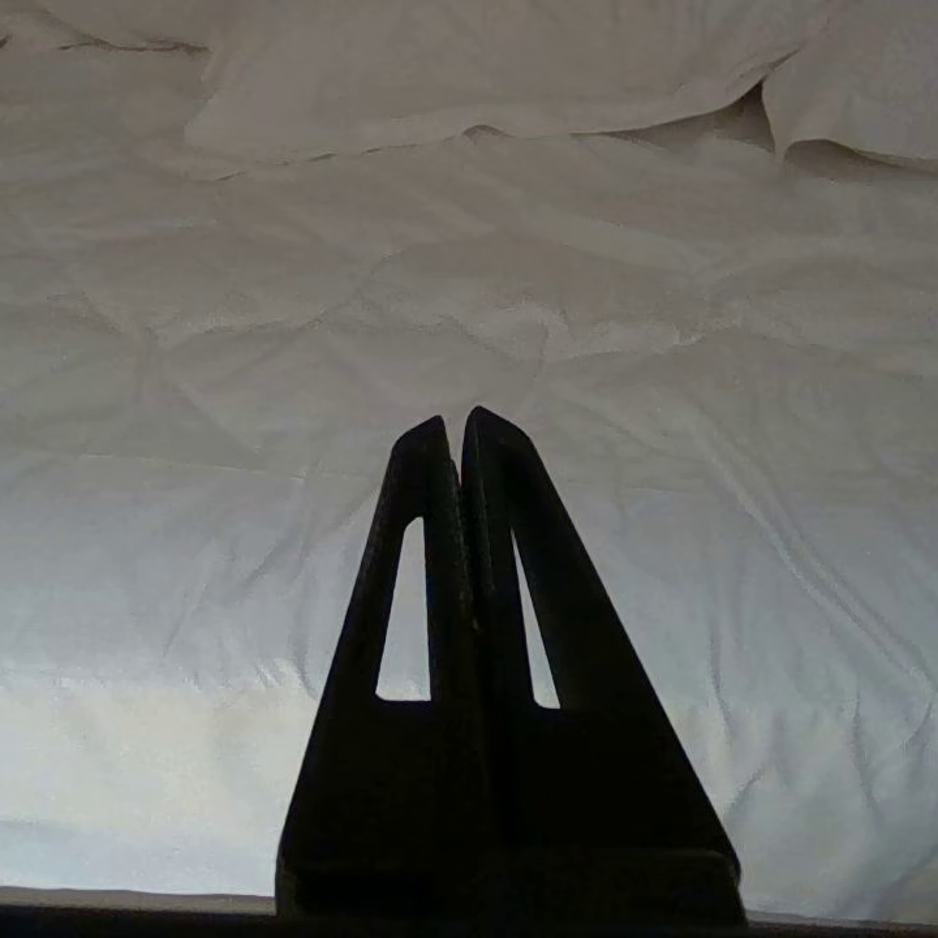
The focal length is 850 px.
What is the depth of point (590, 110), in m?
0.91
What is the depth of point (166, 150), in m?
0.93
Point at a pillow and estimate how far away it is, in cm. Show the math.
Pixel: (343, 76)
Edge pixels: (207, 80), (757, 80)
Size in the image = 757 - 207 = 550 px
Physical size: about 59.0 cm
Distance = focal length * physical size / size in the image = 850 * 59.0 / 550 = 91.2 cm
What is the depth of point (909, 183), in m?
0.82
